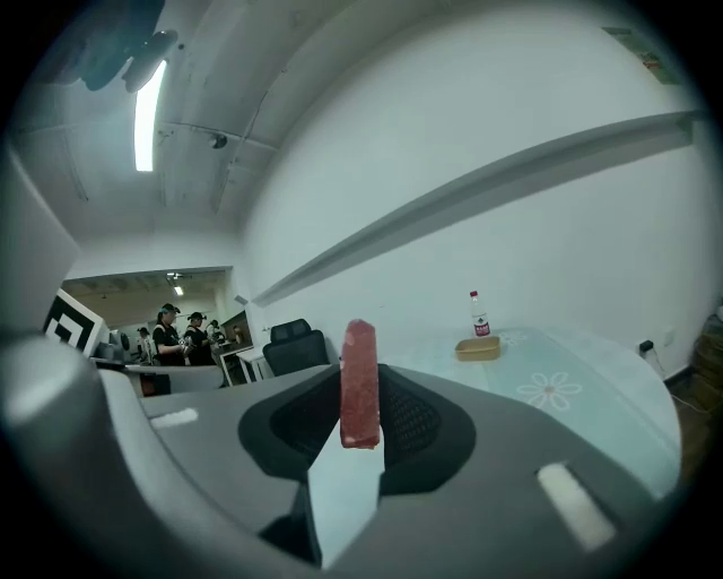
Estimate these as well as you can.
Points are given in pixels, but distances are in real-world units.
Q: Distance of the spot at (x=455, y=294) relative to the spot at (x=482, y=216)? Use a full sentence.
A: Measured point to point, the spot at (x=482, y=216) and the spot at (x=455, y=294) are 0.4 meters apart.
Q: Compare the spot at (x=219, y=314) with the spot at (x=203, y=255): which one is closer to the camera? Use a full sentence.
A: Between the spot at (x=219, y=314) and the spot at (x=203, y=255), the one that comes first in depth is the spot at (x=203, y=255).
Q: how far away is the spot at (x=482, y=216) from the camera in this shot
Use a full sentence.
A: The depth of the spot at (x=482, y=216) is 0.7 meters.
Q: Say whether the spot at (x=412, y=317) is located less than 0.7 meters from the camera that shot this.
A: No
